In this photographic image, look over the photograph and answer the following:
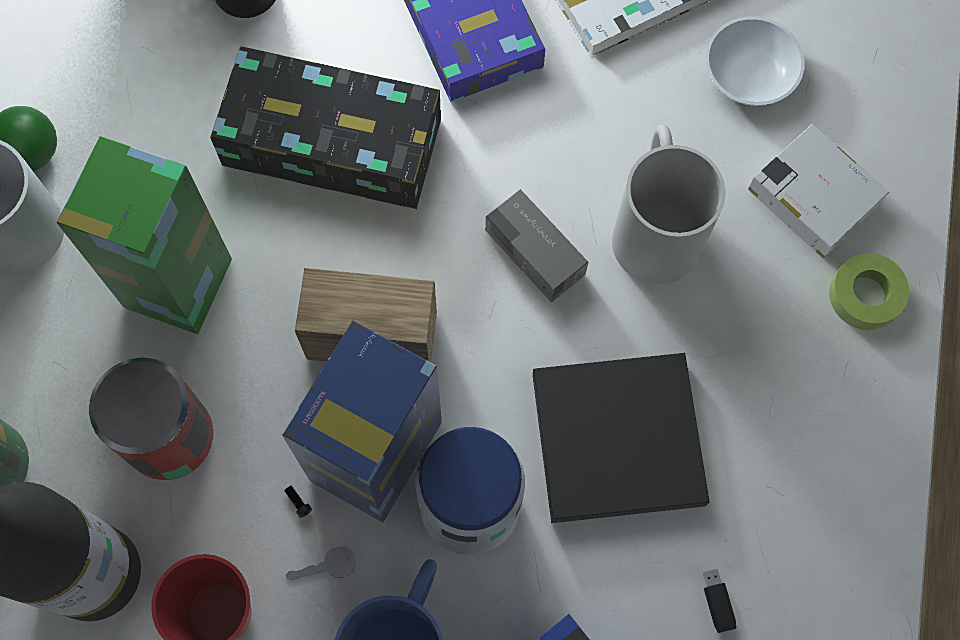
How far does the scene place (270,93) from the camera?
112.1 centimetres

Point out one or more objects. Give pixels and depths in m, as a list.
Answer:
- box (327, 127): 1.112 m
- ball (29, 134): 1.116 m

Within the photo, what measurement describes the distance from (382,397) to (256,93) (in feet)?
1.10

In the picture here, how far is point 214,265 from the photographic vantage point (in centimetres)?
109.6

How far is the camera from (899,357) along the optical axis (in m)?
1.12

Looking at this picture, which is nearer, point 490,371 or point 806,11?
point 490,371

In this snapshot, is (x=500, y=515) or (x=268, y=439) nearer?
(x=500, y=515)

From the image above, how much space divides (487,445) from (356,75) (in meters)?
0.36

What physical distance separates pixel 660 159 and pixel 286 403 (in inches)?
14.37

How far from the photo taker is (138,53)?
1198 millimetres

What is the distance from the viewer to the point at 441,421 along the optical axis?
3.580 ft

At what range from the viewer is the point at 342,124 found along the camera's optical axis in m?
1.11

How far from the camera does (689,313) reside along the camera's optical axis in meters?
1.13

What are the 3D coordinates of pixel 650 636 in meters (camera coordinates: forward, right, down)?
(1.046, 0.134, 0.249)

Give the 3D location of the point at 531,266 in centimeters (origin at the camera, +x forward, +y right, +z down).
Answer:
(110.4, 4.3, -4.4)

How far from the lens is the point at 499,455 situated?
0.96 metres

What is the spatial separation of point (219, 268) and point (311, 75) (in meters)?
0.18

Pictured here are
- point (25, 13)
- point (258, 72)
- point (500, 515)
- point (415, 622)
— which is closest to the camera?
point (500, 515)
